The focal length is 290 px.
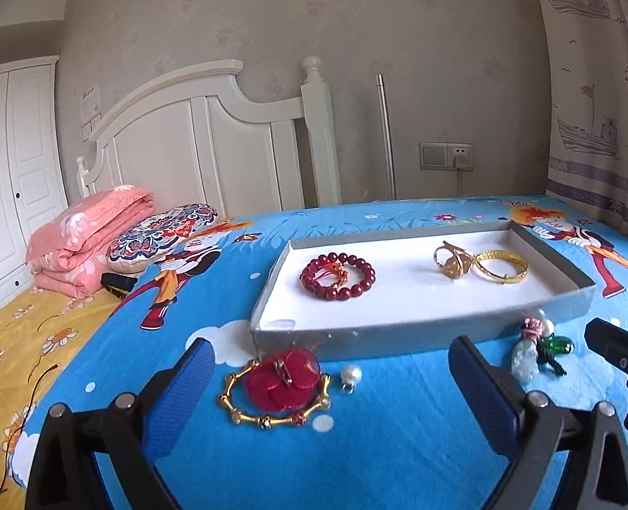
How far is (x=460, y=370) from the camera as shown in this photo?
0.09 m

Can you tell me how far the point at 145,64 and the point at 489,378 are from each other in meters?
1.53

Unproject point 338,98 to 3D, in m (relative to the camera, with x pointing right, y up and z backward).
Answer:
(0.071, 0.499, -0.807)

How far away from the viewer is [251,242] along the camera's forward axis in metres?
0.44

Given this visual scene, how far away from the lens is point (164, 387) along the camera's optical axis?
0.245ft

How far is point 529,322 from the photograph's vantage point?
16.0 centimetres

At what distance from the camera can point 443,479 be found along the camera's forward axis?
98mm

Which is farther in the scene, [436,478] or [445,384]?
[445,384]

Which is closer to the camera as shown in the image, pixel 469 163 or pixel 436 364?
pixel 436 364

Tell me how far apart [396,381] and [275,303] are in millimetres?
126

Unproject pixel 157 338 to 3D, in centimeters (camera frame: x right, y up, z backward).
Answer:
(-15.7, -8.1, -24.4)

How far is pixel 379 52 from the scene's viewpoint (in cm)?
71.0

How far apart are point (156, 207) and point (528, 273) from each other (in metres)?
1.32

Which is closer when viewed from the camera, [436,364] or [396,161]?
[436,364]

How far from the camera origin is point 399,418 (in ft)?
0.46

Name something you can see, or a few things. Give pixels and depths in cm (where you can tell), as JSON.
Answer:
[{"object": "red bead bracelet", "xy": [338, 276]}, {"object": "shallow grey tray", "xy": [425, 333], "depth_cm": 17.7}, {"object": "curtain", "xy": [610, 95]}, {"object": "gold ring", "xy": [452, 262]}, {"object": "gold bangle", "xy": [502, 267]}, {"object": "white headboard", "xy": [194, 142], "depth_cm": 95.8}]

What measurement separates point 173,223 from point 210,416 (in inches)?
26.26

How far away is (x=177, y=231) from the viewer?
673mm
